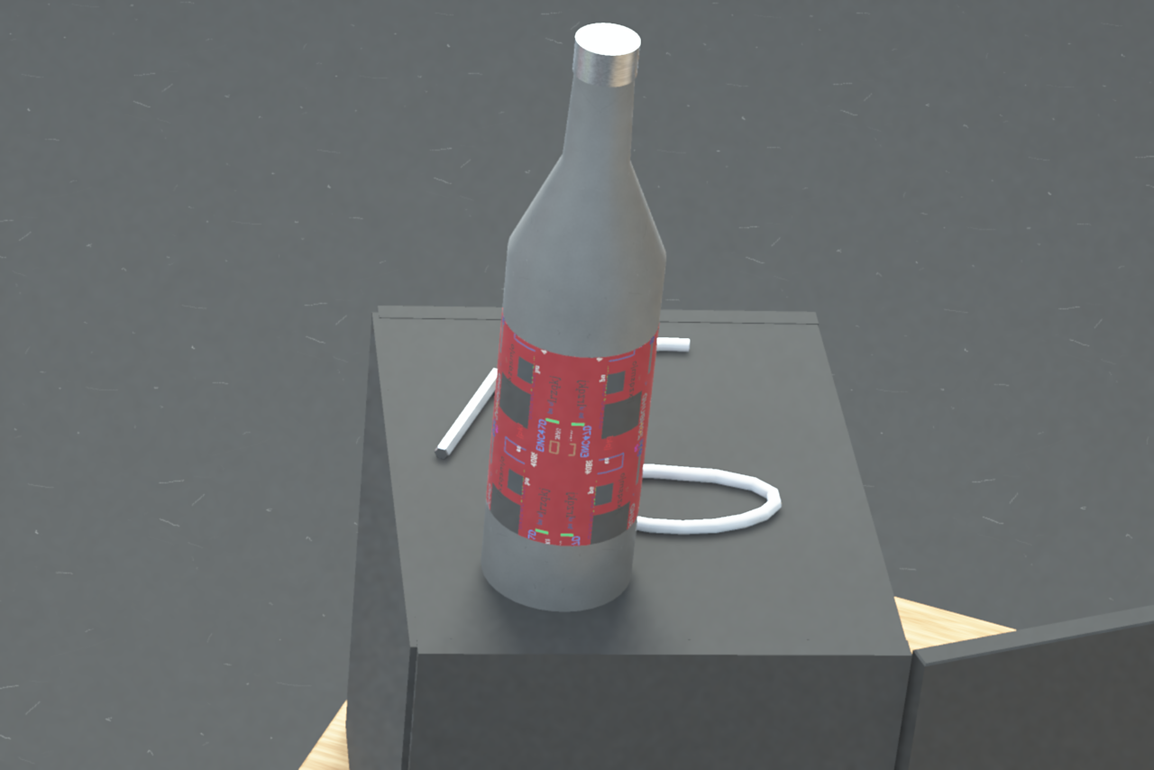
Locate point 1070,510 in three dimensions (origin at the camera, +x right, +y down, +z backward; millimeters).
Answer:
(452, 115, -3734)

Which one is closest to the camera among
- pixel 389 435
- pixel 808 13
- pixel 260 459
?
pixel 389 435

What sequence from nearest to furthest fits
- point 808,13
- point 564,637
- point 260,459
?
point 564,637
point 260,459
point 808,13

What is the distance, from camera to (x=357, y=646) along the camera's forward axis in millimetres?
2308

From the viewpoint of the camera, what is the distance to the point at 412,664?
6.529ft

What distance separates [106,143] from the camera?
4.144 m

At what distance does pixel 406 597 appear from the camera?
2.018 m

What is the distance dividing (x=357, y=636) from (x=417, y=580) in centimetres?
28.5

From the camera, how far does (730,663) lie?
2.002 metres

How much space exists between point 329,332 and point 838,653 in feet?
6.297

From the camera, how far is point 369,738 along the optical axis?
2220 mm

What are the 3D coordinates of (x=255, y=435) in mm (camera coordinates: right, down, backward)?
(-294, 47, -3726)

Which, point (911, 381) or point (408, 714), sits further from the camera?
point (911, 381)

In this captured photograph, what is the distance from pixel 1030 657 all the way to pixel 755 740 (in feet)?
0.468

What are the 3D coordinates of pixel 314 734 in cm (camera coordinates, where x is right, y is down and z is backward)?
(-21.7, 28.8, -336.8)

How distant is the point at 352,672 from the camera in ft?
7.671

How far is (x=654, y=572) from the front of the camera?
2.052m

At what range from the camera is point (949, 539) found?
3.679 metres

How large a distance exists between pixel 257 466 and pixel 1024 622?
70.3 cm

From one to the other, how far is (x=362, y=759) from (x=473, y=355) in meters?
0.238

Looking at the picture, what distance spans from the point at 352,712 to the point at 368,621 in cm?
12.2

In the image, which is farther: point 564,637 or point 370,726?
point 370,726
